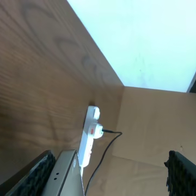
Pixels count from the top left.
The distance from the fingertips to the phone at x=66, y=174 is 2.7 centimetres.
